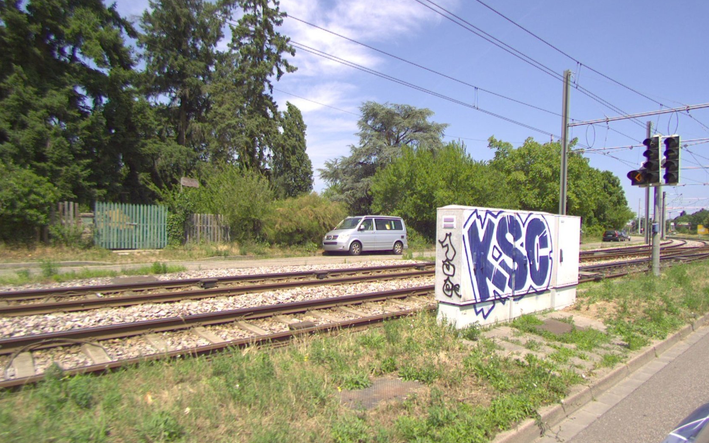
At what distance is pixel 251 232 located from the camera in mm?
19338

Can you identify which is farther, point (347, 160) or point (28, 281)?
point (347, 160)

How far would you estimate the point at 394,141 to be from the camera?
54.1m

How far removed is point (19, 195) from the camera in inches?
548

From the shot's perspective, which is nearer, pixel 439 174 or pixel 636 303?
pixel 636 303

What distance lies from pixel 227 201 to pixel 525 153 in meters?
32.1

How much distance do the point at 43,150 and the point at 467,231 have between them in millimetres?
19500

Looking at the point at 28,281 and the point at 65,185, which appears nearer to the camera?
the point at 28,281

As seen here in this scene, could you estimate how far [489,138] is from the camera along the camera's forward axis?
42.9 meters

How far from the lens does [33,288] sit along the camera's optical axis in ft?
26.6

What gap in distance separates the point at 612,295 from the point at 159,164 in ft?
81.3

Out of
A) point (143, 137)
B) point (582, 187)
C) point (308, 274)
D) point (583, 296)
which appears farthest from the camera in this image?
point (582, 187)

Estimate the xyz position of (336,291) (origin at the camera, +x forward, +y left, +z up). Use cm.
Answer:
(854, 37, -136)

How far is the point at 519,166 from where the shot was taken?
43761mm

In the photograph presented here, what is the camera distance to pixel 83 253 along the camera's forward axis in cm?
1522

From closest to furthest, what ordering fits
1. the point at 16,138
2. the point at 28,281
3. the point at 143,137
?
the point at 28,281 → the point at 16,138 → the point at 143,137

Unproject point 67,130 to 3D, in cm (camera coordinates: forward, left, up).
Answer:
(1951, 1348, 412)

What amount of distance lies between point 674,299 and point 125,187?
2523cm

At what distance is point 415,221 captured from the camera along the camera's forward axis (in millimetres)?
28654

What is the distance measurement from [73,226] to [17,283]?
24.2ft

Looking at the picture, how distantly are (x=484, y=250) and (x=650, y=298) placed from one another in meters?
4.10

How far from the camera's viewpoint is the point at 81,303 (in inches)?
261

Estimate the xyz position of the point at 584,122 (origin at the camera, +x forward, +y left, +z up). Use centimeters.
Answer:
(2528, -1360, 564)
